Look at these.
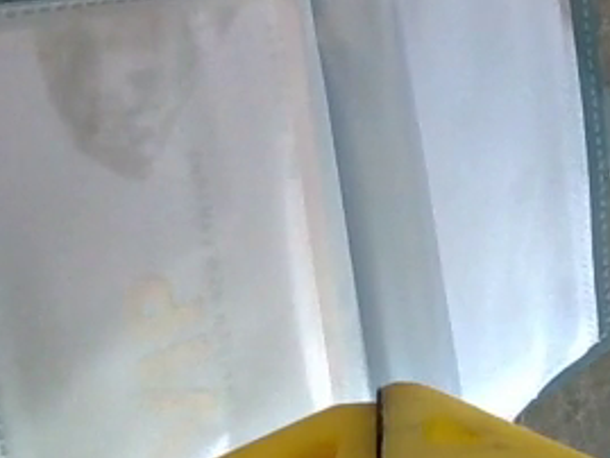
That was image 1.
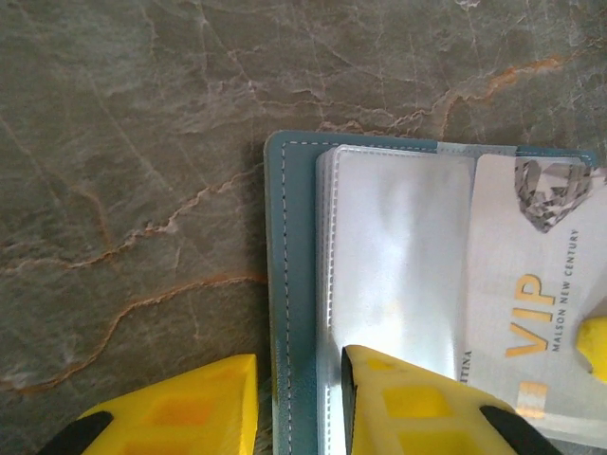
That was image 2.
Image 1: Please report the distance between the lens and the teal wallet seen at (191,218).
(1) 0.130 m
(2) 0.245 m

1

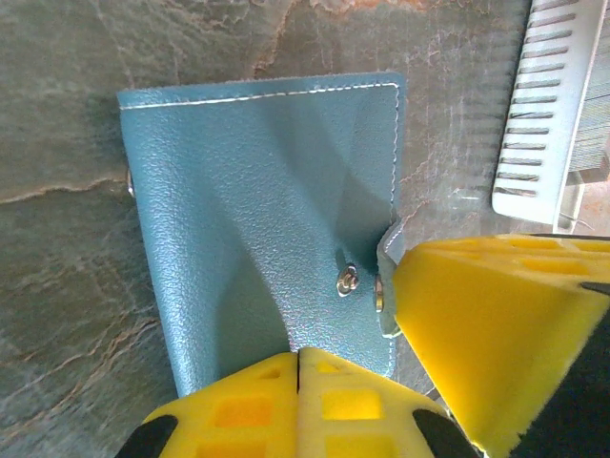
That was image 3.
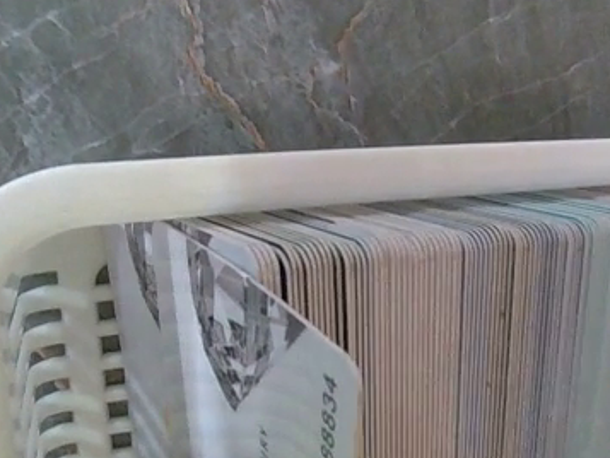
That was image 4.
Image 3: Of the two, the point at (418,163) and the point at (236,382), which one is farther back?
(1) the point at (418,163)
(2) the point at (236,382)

1

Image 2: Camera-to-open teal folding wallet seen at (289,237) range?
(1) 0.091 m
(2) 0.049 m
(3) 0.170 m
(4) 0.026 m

1

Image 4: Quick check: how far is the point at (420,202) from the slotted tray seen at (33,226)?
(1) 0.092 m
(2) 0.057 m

2

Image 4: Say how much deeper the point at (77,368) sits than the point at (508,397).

0.026 m

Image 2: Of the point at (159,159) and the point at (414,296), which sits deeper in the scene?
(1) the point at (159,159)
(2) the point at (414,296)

2

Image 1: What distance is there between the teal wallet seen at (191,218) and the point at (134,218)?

0.009 m

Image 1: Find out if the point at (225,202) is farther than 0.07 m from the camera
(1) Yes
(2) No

1

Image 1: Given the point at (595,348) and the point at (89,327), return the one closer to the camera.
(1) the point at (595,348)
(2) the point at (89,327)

2

